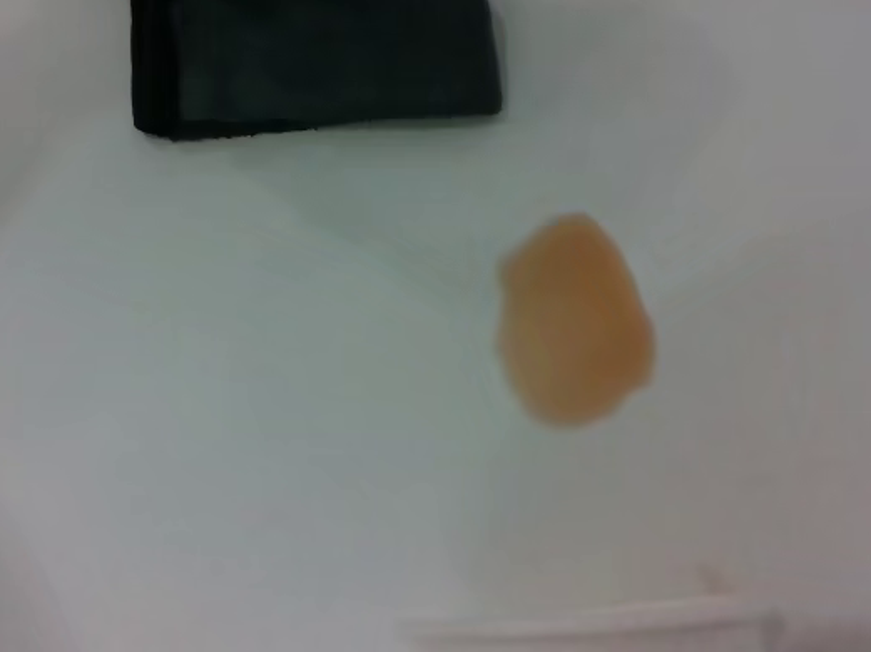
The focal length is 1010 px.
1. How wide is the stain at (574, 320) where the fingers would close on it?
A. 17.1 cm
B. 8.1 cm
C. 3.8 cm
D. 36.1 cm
C. 3.8 cm
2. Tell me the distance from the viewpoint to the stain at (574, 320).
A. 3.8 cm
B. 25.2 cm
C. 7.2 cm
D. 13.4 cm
B. 25.2 cm
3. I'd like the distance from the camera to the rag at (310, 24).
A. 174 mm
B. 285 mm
B. 285 mm
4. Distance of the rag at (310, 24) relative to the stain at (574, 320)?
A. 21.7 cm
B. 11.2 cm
B. 11.2 cm
